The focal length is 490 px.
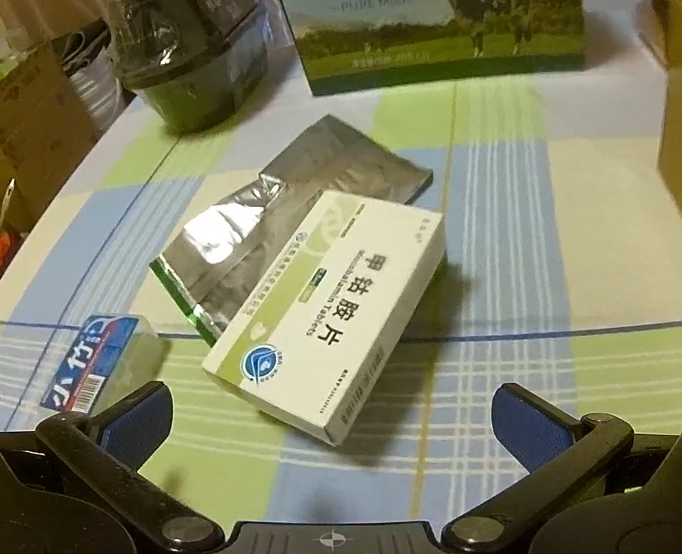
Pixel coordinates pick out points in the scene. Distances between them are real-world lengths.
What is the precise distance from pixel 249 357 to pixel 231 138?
0.310 meters

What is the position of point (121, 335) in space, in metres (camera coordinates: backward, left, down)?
(-0.284, 0.135, 0.036)

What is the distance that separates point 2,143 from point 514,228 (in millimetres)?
1081

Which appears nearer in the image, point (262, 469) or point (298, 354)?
point (298, 354)

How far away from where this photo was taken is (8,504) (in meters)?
0.053

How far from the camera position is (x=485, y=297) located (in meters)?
0.271

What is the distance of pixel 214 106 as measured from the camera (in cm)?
47.3

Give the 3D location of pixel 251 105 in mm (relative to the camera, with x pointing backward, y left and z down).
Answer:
(-502, 95, -182)

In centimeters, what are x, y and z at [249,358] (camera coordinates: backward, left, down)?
(-21.8, 4.1, 3.7)

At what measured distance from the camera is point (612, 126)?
33.9cm

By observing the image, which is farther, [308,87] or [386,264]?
[308,87]

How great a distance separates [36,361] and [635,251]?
424 mm

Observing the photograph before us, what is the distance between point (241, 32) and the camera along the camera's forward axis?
46.0 cm

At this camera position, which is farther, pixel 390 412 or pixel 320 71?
pixel 320 71

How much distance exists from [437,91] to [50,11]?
164.4 cm

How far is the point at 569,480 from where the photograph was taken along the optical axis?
0.068 meters

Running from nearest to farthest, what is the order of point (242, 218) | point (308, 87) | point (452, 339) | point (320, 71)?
point (452, 339)
point (242, 218)
point (320, 71)
point (308, 87)

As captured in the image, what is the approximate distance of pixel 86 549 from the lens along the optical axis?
4.9 centimetres

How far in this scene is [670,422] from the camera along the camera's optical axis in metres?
0.192

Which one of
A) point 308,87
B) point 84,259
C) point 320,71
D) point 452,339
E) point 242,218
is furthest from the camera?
point 308,87

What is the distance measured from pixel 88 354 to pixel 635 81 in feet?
1.624

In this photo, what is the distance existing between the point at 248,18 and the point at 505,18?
0.874 feet

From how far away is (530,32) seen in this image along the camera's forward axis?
384mm
